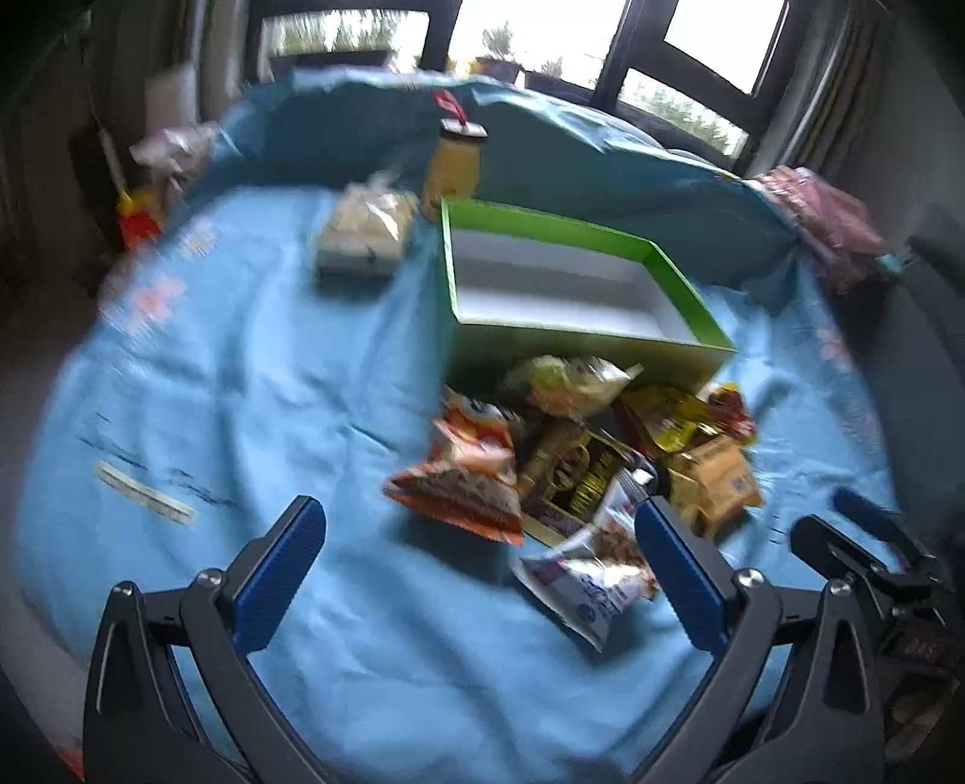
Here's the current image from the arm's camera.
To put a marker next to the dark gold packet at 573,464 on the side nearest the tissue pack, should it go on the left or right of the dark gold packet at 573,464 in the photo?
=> left
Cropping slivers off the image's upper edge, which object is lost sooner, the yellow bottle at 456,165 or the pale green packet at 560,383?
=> the yellow bottle
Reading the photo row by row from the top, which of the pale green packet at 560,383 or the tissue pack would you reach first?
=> the tissue pack
